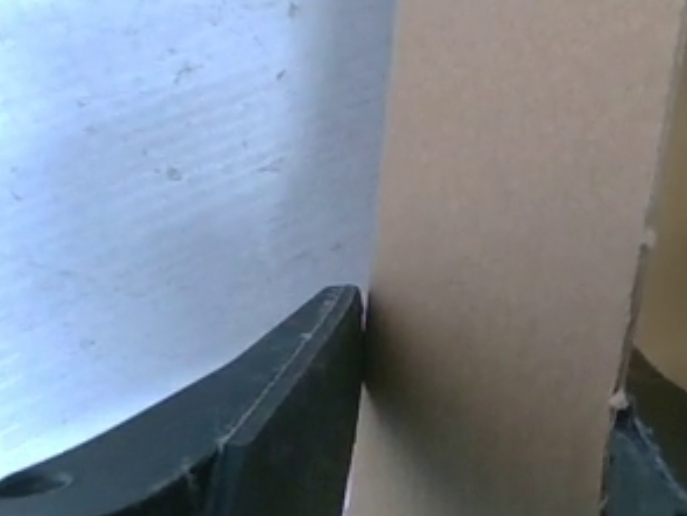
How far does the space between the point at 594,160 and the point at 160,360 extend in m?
0.116

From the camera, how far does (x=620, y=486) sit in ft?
0.249

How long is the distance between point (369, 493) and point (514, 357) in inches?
1.64

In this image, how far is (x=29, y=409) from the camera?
0.186 m

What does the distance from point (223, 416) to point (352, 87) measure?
0.109m

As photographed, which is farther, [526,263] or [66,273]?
[66,273]

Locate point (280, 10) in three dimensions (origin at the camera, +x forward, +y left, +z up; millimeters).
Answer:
(182, 12, 48)

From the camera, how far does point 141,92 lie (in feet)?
0.583

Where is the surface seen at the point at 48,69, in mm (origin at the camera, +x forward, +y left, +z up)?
(171, 52, 34)

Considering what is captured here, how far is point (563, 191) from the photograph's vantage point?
104mm

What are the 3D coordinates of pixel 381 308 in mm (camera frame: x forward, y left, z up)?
(136, -6, -7)

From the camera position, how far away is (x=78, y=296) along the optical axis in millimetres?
183

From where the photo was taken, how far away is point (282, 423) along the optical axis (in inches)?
3.90

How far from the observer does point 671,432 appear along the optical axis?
3.40 inches

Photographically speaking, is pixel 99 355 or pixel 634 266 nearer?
pixel 634 266

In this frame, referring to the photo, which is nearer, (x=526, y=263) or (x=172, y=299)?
(x=526, y=263)

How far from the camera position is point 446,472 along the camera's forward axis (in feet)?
0.416

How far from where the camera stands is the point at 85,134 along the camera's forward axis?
6.94 inches

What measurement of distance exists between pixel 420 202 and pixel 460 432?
0.031 meters

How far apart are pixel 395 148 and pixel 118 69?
0.069 meters

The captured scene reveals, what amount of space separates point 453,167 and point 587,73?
0.083ft
